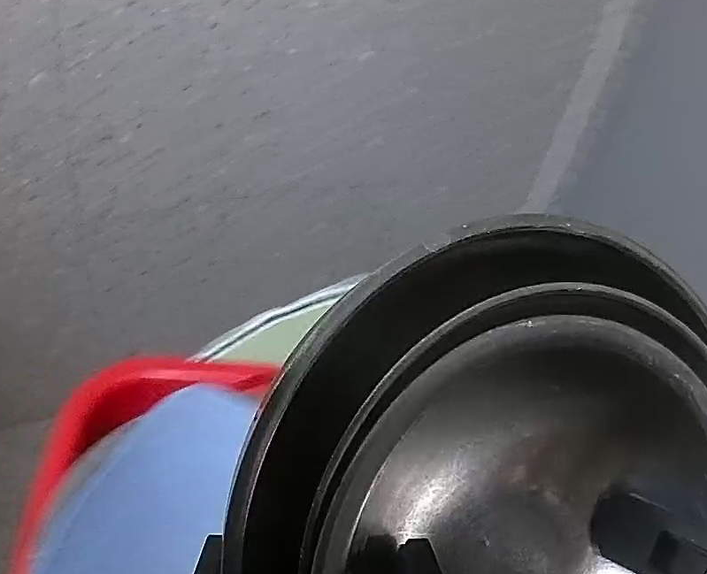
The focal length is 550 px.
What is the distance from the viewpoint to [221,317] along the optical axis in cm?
152.0

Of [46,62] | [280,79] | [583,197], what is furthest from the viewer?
[583,197]

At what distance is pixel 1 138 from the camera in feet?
2.755

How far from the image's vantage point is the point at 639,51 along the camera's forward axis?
119.7 cm

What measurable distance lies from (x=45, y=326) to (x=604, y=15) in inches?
65.56

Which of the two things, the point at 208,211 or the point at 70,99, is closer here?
the point at 70,99

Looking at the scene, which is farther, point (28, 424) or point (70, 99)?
point (28, 424)

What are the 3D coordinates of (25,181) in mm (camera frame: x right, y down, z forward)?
(-617, -237, 931)

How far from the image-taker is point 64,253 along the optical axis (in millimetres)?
1097

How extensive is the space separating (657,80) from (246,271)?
117.6 centimetres

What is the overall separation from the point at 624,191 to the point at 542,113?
0.379 meters

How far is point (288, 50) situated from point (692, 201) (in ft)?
3.208

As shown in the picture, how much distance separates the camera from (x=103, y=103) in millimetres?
927

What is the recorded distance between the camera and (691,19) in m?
1.038

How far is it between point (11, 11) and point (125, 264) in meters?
0.664

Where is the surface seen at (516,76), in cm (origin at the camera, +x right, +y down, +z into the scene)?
(44.5, -60.0, 142.2)

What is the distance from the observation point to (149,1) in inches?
32.81

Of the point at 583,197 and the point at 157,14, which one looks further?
the point at 583,197

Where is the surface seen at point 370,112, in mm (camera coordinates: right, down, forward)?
(43, -417, 1279)

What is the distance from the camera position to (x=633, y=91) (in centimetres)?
125.0

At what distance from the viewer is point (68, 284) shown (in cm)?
115.5

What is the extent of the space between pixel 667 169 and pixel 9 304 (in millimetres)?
1591

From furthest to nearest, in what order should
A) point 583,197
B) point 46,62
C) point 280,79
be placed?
point 583,197
point 280,79
point 46,62
